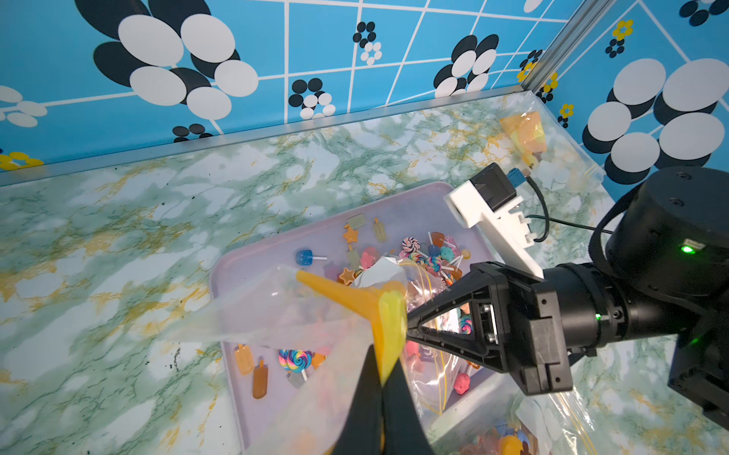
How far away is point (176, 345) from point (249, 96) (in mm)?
329

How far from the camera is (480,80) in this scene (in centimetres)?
60.5

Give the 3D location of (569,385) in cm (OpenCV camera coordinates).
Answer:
(12.0, 10.0, 15.9)

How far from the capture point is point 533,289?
0.166 meters

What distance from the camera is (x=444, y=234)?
16.37 inches

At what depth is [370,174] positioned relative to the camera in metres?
0.435

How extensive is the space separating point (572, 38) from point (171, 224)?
83.5 cm

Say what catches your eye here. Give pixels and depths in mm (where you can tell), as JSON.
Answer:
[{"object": "bag", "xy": [388, 315]}, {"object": "lilac tray", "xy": [253, 267], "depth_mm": 333}]

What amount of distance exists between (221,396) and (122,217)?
246 millimetres

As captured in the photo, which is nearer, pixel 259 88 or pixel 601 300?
pixel 601 300

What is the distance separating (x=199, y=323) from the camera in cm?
29.4

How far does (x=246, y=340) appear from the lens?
0.959 ft

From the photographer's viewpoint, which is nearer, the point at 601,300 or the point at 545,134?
the point at 601,300

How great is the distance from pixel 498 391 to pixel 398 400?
14.24 inches

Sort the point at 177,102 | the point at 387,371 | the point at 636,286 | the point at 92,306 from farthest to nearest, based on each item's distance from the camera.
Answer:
1. the point at 177,102
2. the point at 92,306
3. the point at 636,286
4. the point at 387,371

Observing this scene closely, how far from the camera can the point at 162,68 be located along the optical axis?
0.317 m

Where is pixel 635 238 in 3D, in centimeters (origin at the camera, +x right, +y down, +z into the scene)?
(16.5, 1.5, 16.2)

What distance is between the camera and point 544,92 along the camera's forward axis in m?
0.673
